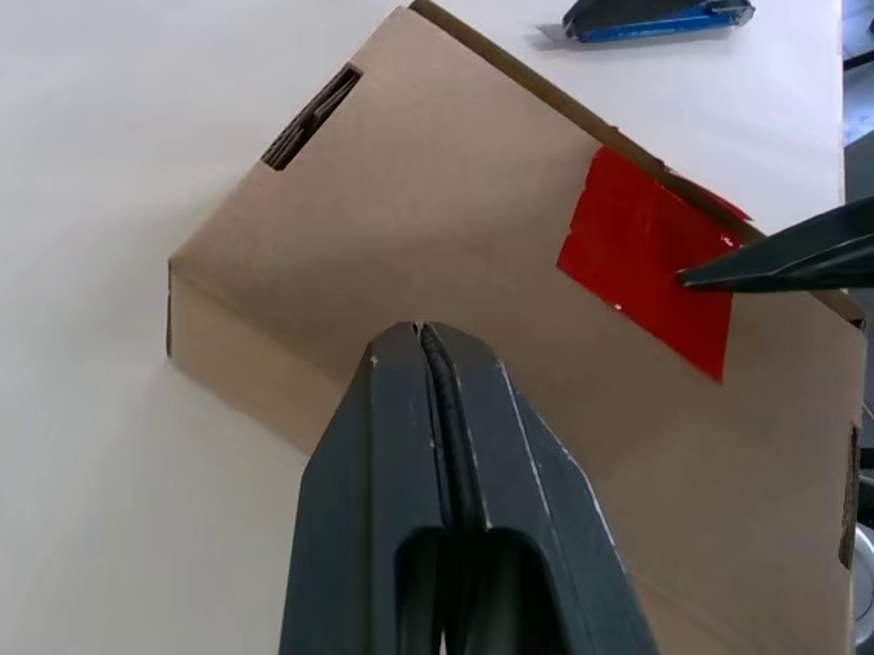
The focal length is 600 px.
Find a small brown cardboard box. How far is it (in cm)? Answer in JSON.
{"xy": [417, 195], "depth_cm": 11.2}
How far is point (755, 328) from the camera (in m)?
0.124
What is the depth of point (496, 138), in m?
0.123
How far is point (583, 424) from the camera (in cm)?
10.4
